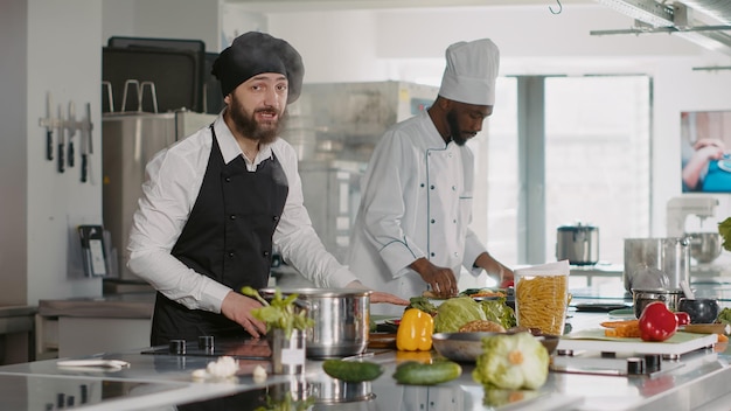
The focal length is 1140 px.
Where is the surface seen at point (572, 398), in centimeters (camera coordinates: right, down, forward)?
(37, 35, 205)

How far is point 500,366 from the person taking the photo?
2.16m

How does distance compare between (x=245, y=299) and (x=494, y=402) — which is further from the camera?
(x=245, y=299)

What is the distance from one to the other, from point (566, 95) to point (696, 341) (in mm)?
9807

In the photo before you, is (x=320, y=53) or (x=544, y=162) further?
(x=544, y=162)

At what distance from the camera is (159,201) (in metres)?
3.21

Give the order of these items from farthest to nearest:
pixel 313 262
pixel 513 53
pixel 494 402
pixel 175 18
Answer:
1. pixel 513 53
2. pixel 175 18
3. pixel 313 262
4. pixel 494 402

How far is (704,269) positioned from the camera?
785cm

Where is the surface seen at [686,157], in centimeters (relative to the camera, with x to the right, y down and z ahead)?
(325, -49, 1159)

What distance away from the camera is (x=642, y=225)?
12164mm

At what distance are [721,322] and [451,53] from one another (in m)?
1.69

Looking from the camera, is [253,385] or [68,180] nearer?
[253,385]

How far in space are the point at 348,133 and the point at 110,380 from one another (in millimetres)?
5356

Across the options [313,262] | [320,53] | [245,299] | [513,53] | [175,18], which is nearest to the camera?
[245,299]

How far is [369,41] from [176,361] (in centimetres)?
880

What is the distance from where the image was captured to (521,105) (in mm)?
12469

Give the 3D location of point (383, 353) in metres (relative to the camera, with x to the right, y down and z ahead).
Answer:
(0.04, 0.36, 2.78)

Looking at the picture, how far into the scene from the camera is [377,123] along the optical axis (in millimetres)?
7605

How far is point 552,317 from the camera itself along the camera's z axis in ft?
9.71

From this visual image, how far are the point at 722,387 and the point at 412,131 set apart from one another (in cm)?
225

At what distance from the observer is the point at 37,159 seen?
507 centimetres

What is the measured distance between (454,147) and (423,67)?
7311mm

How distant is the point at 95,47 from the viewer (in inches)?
214
